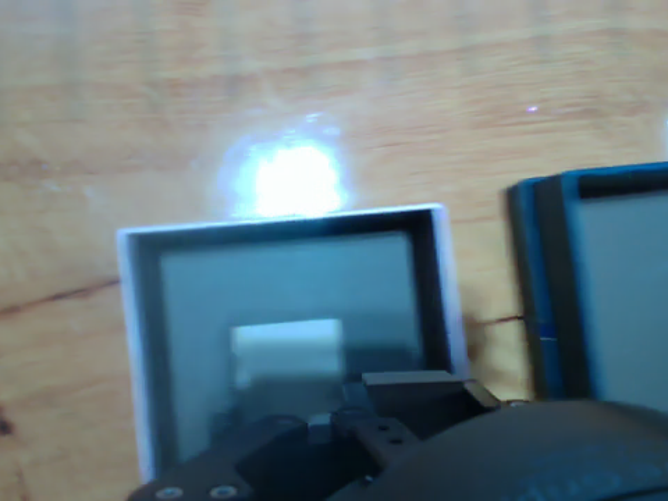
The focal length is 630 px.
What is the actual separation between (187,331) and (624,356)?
9.60 inches

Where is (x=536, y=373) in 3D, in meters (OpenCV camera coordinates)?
(0.114, 0.069, 0.360)

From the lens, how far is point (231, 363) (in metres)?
0.342

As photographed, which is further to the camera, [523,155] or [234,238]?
[523,155]

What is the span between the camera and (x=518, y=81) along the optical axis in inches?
14.62

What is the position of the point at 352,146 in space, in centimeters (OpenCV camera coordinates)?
(1.1, -5.9, 36.0)

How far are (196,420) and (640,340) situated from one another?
0.251 m

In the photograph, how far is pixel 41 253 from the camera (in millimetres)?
342

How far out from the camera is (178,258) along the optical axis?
13.45 inches

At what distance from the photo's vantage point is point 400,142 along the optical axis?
0.363 m

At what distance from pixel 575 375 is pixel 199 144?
232mm

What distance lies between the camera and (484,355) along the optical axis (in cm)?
36.2

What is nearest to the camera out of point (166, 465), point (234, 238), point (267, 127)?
point (166, 465)

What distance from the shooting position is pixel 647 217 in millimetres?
367

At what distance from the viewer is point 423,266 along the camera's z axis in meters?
0.341

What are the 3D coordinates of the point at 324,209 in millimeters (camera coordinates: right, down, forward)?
(-5, -23, 357)

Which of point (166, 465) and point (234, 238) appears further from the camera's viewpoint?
point (234, 238)

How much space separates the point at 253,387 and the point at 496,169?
18.7cm

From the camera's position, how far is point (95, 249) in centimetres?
34.5

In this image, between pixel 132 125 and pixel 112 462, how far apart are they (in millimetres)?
187

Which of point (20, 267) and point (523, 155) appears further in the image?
point (523, 155)

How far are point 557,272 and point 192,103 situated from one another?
8.48 inches

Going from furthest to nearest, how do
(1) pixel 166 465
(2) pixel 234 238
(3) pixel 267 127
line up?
1. (3) pixel 267 127
2. (2) pixel 234 238
3. (1) pixel 166 465
